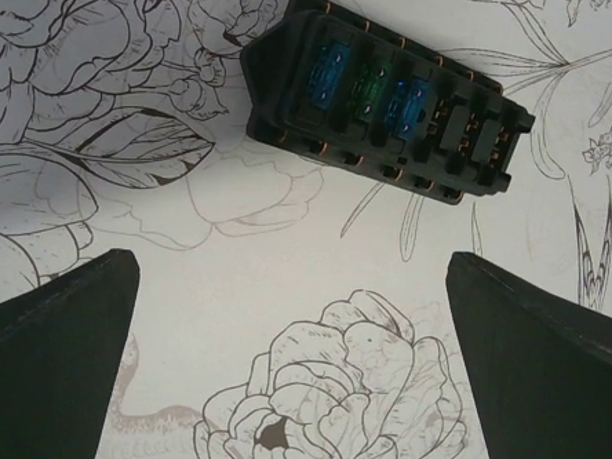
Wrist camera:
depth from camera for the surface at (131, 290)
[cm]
14.8 cm
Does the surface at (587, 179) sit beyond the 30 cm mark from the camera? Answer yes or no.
No
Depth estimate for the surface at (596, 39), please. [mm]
233 mm
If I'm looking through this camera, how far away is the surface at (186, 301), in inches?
7.8 in
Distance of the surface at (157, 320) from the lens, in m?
0.197 m
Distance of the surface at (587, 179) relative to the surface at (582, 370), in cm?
20.1 cm
